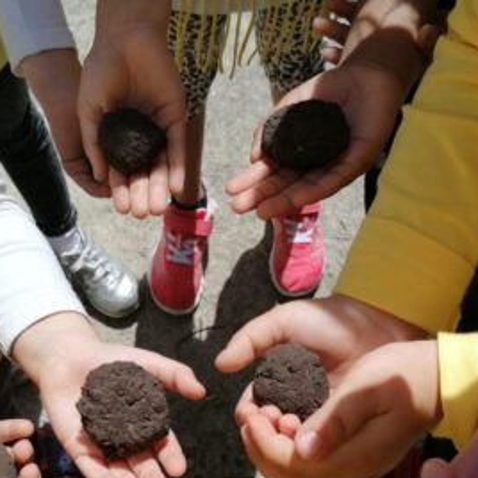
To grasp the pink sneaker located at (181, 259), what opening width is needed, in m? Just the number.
0.06
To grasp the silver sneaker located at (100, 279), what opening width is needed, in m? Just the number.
0.06
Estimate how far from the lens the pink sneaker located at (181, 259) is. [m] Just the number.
1.27
